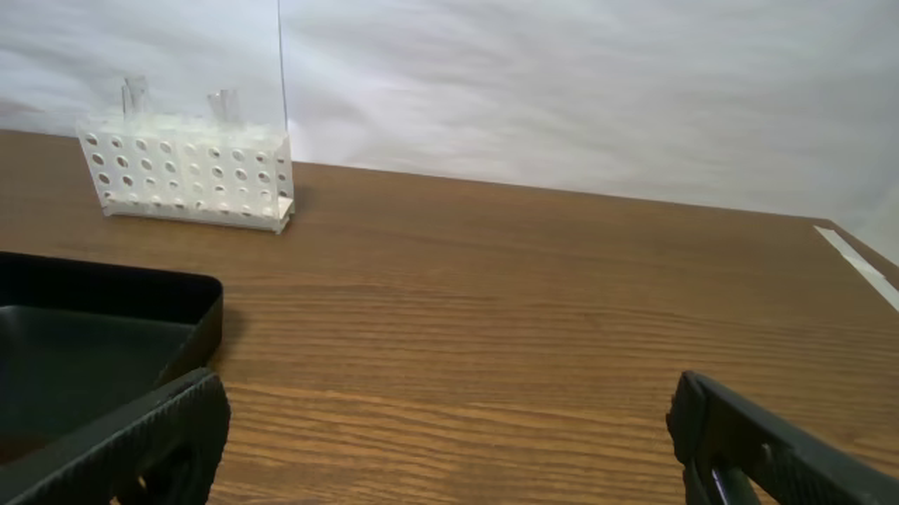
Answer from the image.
- required lateral move for the black tray at pixel 110,328: left
- remaining gripper advance to the black tray at pixel 110,328 (mm): 189
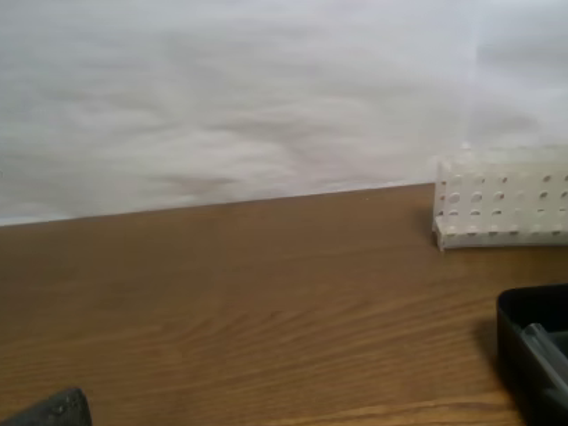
- required lateral move for the white rack at pixel 524,194: right
- remaining gripper advance to the white rack at pixel 524,194 (mm): 383
